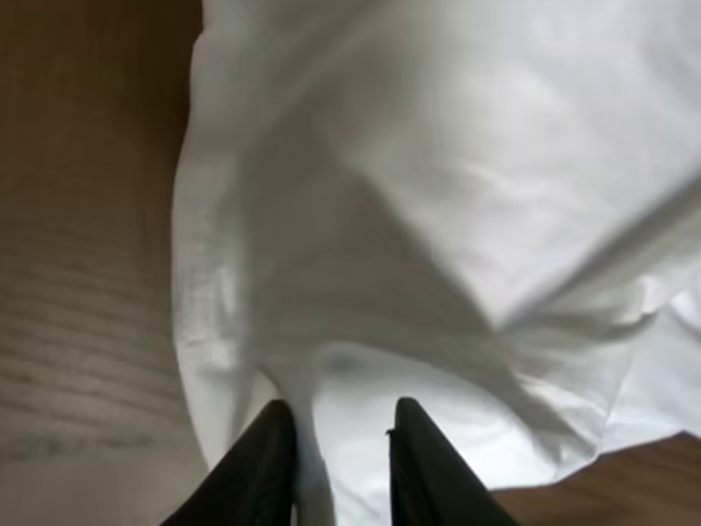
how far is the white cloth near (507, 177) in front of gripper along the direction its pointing I'd say 0.13 metres.
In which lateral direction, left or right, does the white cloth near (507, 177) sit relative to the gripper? Right for the white cloth near (507, 177).
